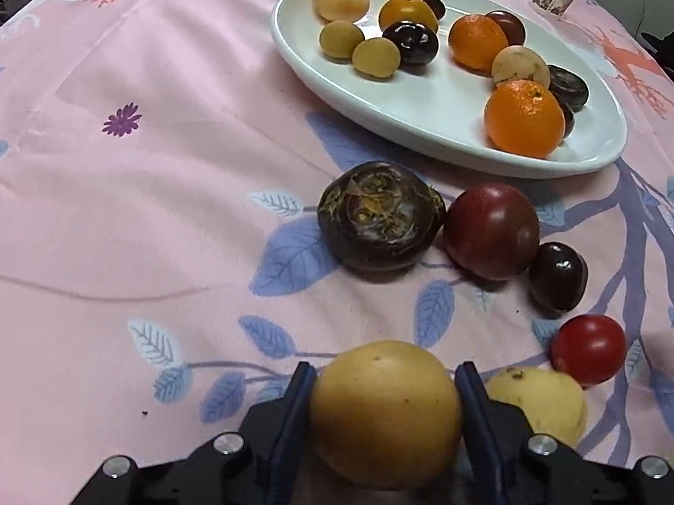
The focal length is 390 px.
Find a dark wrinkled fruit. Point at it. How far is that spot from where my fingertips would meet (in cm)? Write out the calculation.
Where the fingertips would meet: pixel (383, 372), depth ≈ 13.1 cm
Dark wrinkled fruit: pixel (380, 215), depth ≈ 13.9 cm
Forward = object depth − fingertip depth = 13.9 − 13.1 = 0.8 cm
Right of the fingertips ≈ -0.1 cm
Down from the fingertips ≈ -5.5 cm
Straight-line distance = √(forward² + right² + down²) = √(0.8² + (-0.1)² + (-5.5)²) = 5.6 cm
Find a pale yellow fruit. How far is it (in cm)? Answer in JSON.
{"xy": [543, 405], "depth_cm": 10.8}
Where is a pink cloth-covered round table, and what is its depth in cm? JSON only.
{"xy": [67, 174], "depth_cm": 14.5}
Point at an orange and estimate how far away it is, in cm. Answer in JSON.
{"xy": [523, 115], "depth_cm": 18.0}
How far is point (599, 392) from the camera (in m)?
0.147
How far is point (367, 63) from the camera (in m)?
0.207
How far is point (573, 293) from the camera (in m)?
0.150
